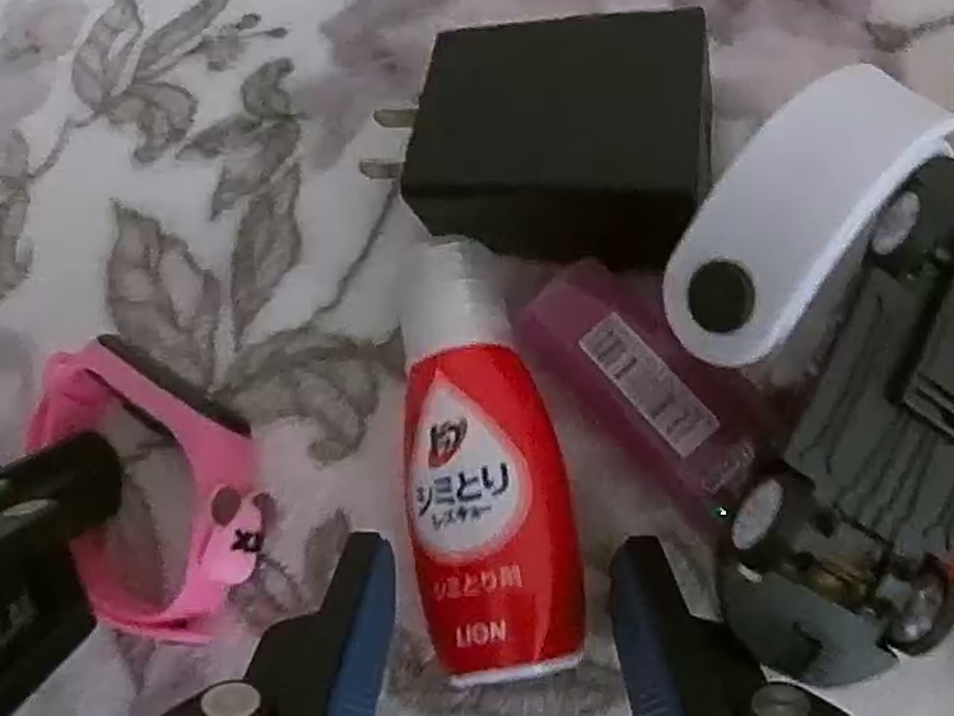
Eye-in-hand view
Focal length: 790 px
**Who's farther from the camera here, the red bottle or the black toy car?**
red bottle

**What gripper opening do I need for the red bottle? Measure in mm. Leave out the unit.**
24

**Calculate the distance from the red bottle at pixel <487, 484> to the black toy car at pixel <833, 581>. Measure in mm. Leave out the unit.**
52

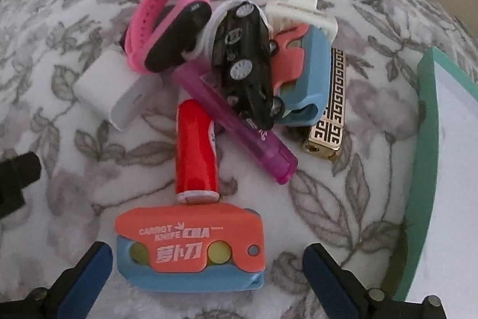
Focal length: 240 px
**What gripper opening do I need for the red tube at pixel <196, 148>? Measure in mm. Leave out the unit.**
18

